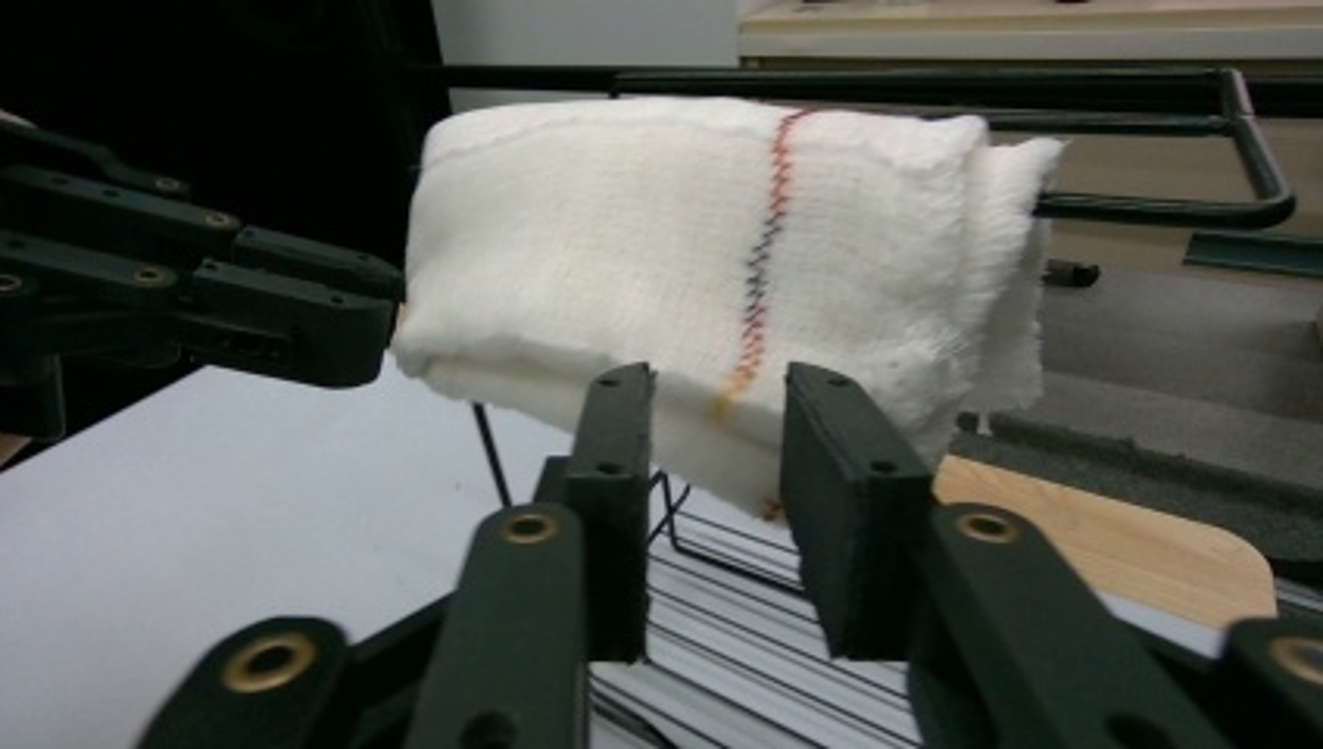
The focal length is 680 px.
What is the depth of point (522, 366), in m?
0.16
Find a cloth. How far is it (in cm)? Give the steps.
Position in the image: (709, 238)
Opposite edges: (710, 488), (736, 102)
Size in the image = √((736 − 710)² + (488 − 102)²) = 387 px
True size ≈ 8.5 cm
Distance from the camera = focal length × true size ÷ size in the image = 680 × 8.5 ÷ 387 = 14.9 cm
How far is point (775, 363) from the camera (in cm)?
13.9
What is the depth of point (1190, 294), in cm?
170.9
